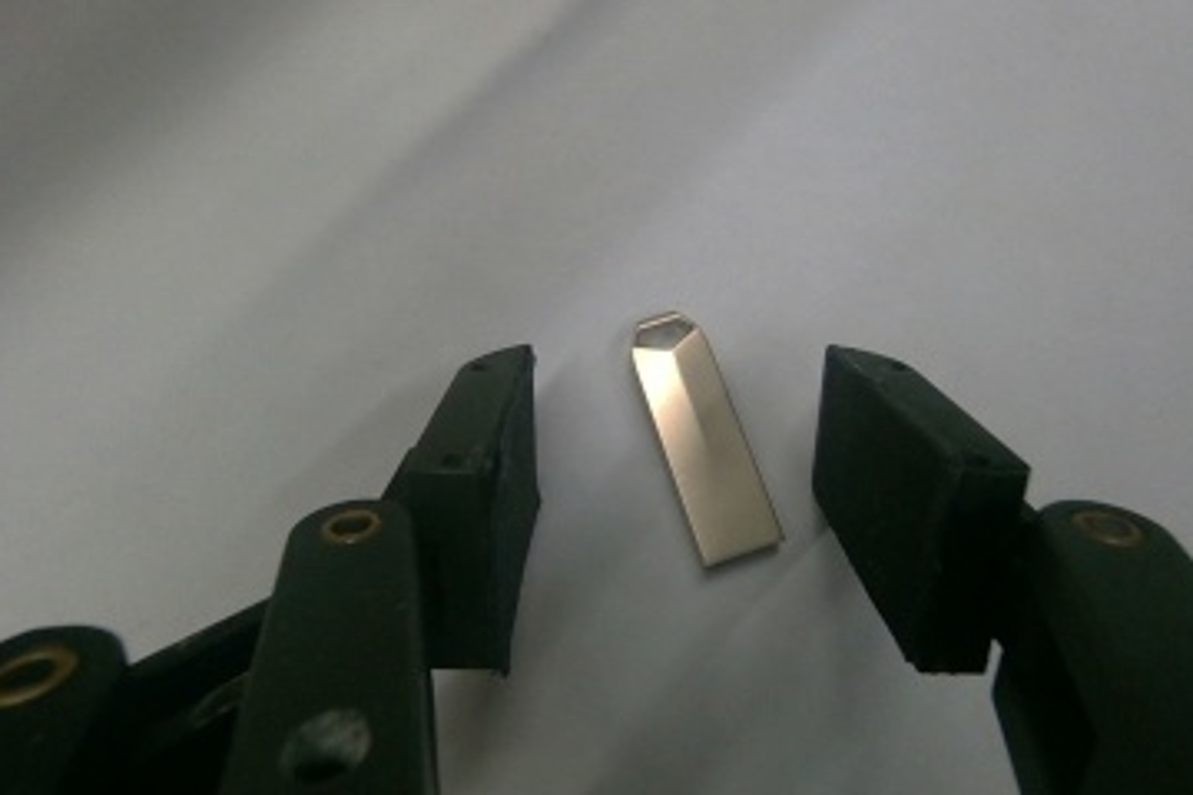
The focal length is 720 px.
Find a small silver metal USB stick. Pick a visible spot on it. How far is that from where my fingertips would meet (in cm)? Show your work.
Where the fingertips would meet: pixel (670, 410), depth ≈ 11.2 cm
Small silver metal USB stick: pixel (704, 438), depth ≈ 10.9 cm
Ahead = object depth - fingertip depth = 10.9 - 11.2 = -0.3 cm
Right of the fingertips ≈ 0.5 cm
Down from the fingertips ≈ 0.4 cm
Distance = √(ahead² + right² + down²) = √((-0.3)² + 0.5² + 0.4²) = 0.7 cm
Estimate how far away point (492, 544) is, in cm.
7.1
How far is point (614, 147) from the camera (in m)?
0.13
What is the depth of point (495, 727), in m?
0.10
